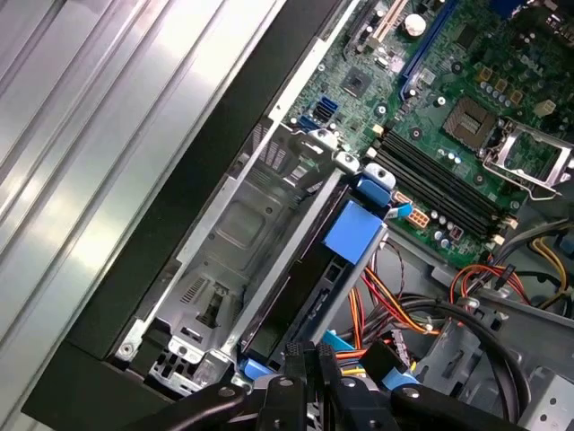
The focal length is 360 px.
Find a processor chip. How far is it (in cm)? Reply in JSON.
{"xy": [469, 123], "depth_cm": 33.2}
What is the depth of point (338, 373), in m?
0.12
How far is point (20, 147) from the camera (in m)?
0.31
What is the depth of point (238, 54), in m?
0.33
